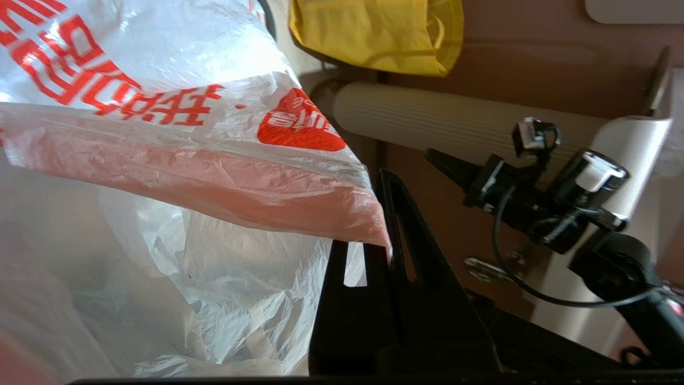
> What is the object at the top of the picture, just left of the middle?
A yellow bag
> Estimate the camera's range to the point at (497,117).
Approximately 0.672 m.
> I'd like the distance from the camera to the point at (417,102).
The depth is 0.791 m.
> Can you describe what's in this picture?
A black gripper holds the edge of a thin plastic bag with red printing, with a yellow bag and another black robotic device in the background.
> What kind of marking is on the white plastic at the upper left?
It has large red printed characters that look like Chinese writing.
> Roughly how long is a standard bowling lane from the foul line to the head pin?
It is about 60 feet, or a little over 18 metres.
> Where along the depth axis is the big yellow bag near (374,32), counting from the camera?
Looks like 0.735 m.
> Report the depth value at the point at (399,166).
Maybe 1.322 m.
